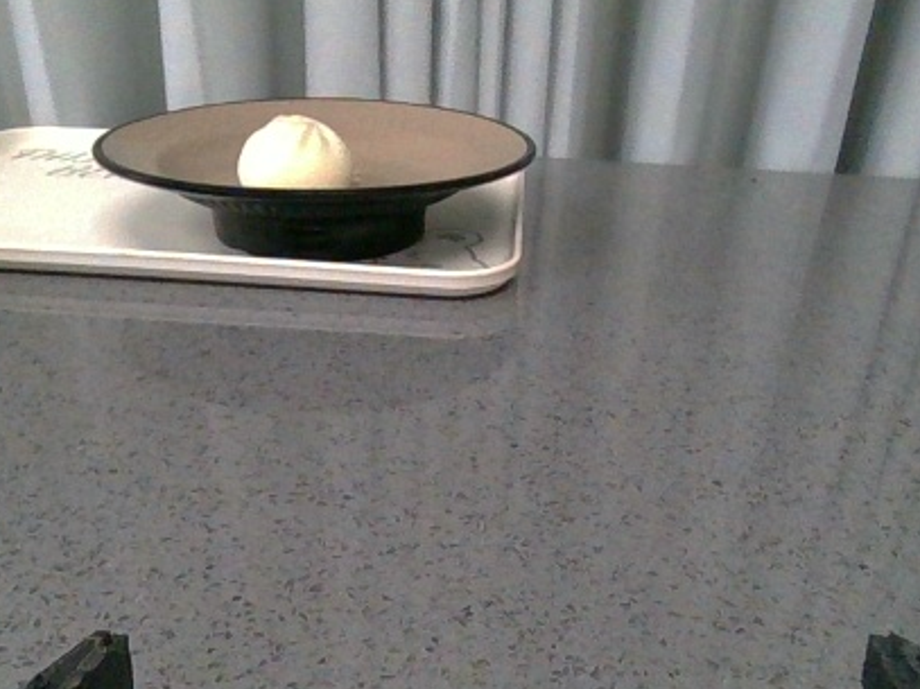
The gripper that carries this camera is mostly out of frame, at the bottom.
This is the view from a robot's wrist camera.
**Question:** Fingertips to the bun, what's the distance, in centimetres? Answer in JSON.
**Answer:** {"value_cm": 37.9}

